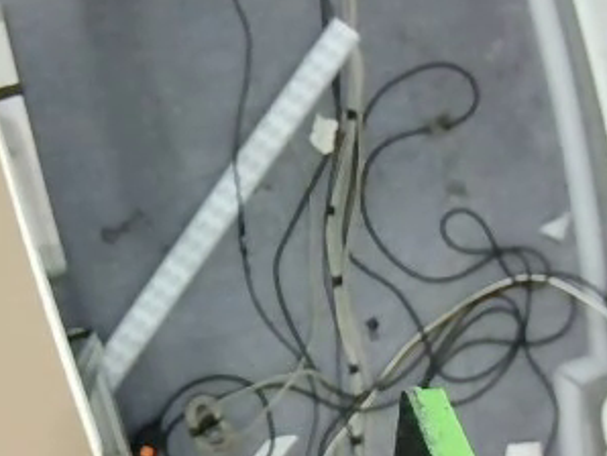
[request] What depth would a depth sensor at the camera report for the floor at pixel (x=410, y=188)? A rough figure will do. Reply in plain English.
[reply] 1.4m, roughly.
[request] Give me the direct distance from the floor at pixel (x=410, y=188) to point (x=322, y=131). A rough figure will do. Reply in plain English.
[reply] roughly 0.2m
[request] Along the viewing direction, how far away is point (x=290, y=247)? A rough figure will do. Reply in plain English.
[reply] 1.4m.
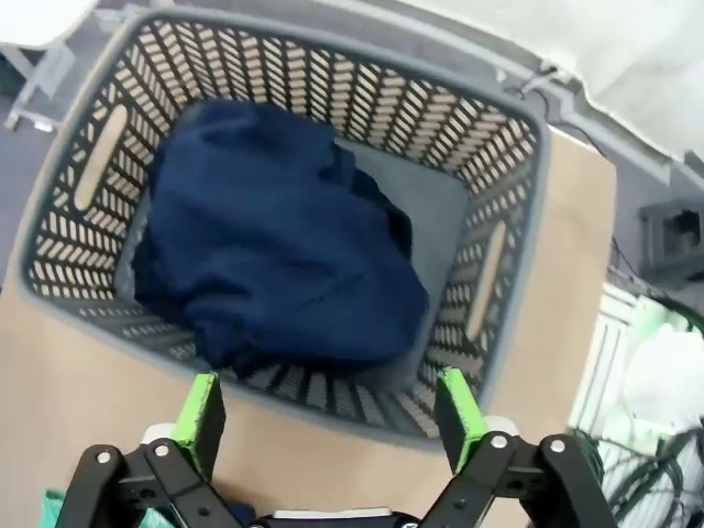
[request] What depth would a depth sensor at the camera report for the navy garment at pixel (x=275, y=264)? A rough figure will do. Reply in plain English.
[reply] 0.2m, roughly.
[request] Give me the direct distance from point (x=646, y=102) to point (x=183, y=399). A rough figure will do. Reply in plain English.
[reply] roughly 1.7m
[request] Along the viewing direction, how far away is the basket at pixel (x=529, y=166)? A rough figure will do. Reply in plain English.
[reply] 0.2m.
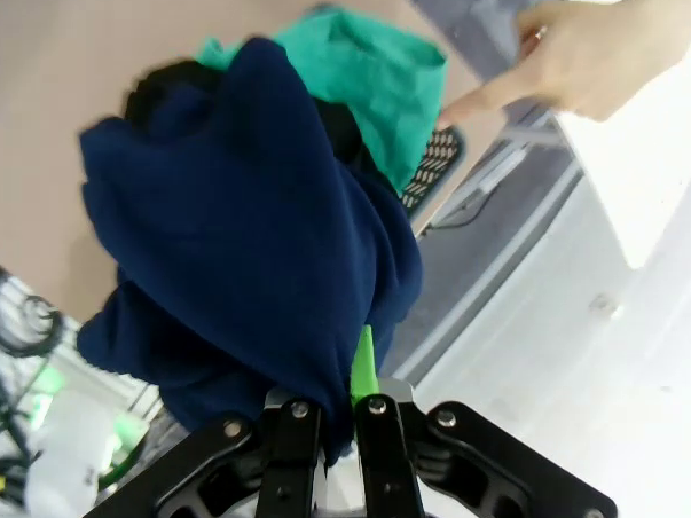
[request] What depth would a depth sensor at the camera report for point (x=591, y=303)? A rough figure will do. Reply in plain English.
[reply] 1.3m, roughly.
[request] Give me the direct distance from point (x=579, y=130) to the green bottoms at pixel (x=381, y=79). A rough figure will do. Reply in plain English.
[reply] roughly 0.5m
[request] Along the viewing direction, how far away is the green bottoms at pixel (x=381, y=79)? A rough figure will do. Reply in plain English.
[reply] 0.4m.
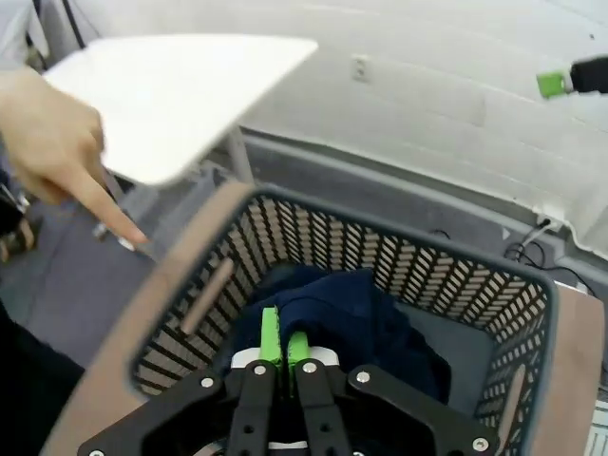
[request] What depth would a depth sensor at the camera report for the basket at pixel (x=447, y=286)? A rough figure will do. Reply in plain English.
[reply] 0.3m, roughly.
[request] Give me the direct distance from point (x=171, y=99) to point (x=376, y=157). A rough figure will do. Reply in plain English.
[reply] roughly 1.2m
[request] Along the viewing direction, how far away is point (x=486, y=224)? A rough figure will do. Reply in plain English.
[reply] 1.5m.
